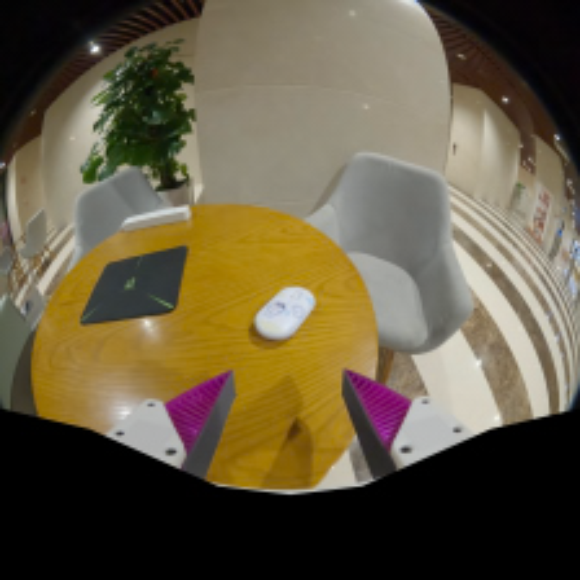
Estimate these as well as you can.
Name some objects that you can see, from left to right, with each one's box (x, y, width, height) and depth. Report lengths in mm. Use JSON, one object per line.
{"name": "black mouse pad", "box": [80, 246, 106, 78], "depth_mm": 379}
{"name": "white computer mouse", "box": [254, 287, 62, 52], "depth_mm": 318}
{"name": "grey armchair", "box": [306, 153, 168, 202], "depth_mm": 938}

